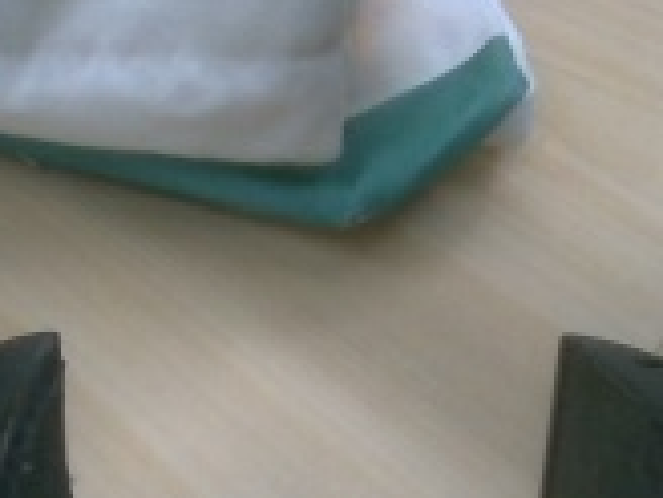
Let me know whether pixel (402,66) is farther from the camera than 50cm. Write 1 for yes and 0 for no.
0

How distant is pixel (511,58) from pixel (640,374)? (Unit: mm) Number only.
130

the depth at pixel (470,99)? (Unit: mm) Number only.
206

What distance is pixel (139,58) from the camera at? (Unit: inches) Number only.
6.7

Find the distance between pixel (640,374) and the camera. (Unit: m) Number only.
0.092

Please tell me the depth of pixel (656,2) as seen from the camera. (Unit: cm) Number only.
27.3

